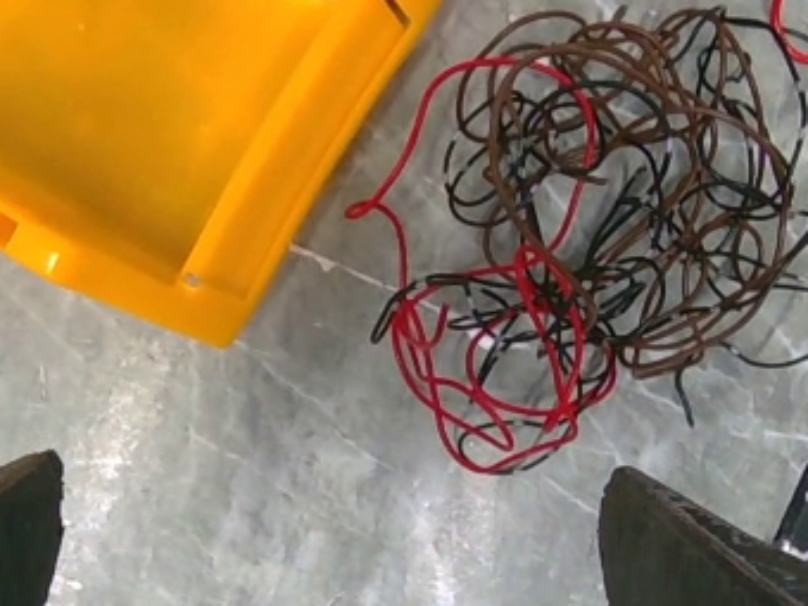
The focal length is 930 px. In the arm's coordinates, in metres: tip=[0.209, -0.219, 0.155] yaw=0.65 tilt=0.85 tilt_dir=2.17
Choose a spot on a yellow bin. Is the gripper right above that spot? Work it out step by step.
Yellow bin: pixel (112, 22)
Where the gripper would land: (328, 412)
Error right in the picture ≈ -0.066 m
Error up in the picture ≈ 0.119 m
Picture right, in the arm's axes = (cos(yaw), sin(yaw)) = (cos(0.65), sin(0.65)) = (0.796, 0.605)
Picture up, in the arm's axes = (-sin(yaw), cos(yaw)) = (-0.605, 0.796)
Move = error right * picture right + error up * picture up = -0.066 * (0.796, 0.605) + 0.119 * (-0.605, 0.796) = (-0.125, 0.055) m
Goal = tip + move = (0.209, -0.219) + (-0.125, 0.055) = (0.084, -0.164) m
Length of the move = sqrt((-0.125)^2 + 0.055^2) = 0.137 m
Lined up (within 0.02 m)? 0.137 >= 0.02, so no
